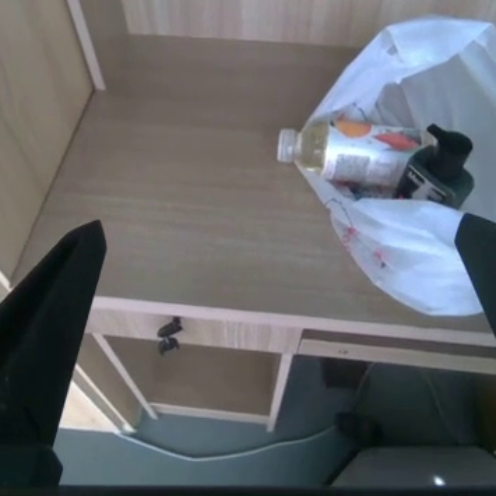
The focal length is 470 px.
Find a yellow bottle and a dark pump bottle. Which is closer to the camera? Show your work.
Yellow bottle: at (358, 152), depth ≈ 53.3 cm
Dark pump bottle: at (436, 180), depth ≈ 45.4 cm
Comparison: 45.4 < 53.3
Closer to the camera: dark pump bottle
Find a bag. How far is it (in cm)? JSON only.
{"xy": [436, 74], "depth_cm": 59.2}
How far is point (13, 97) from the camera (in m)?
0.480
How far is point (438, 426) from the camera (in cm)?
110.6
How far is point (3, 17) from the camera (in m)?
0.446
